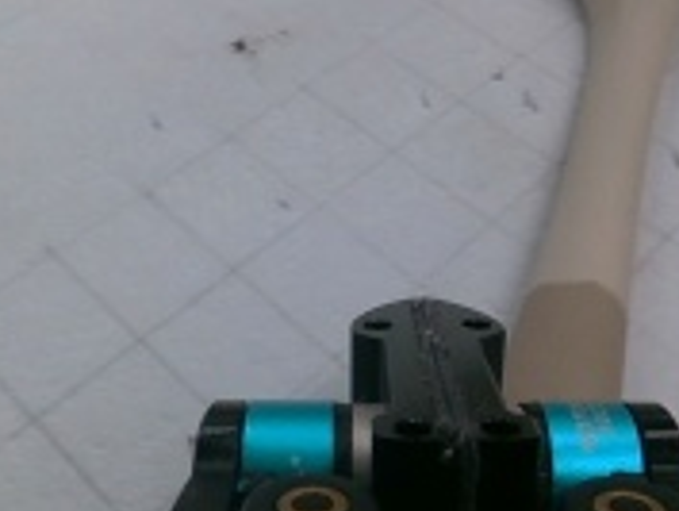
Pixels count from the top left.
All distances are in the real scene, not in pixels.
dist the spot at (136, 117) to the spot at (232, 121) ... 2cm
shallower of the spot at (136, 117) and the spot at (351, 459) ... the spot at (351, 459)
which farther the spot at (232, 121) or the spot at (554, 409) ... the spot at (232, 121)
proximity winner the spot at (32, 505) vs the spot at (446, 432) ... the spot at (446, 432)
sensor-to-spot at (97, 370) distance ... 13cm
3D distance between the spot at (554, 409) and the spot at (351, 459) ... 2cm
